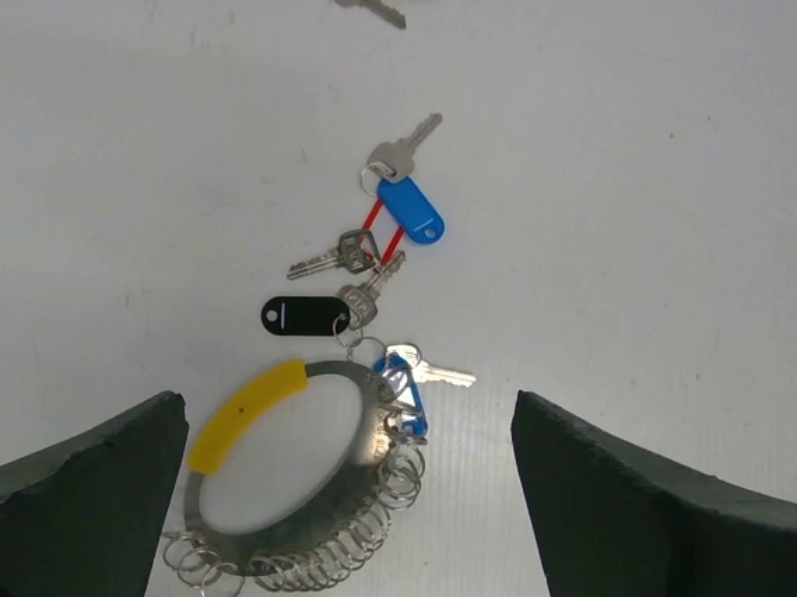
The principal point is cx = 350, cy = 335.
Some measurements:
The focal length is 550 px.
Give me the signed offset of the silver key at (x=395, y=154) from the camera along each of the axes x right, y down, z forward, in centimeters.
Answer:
[2.6, -10.5, 31.7]
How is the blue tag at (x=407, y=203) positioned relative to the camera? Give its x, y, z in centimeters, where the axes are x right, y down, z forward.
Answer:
[3.3, -7.5, 31.1]
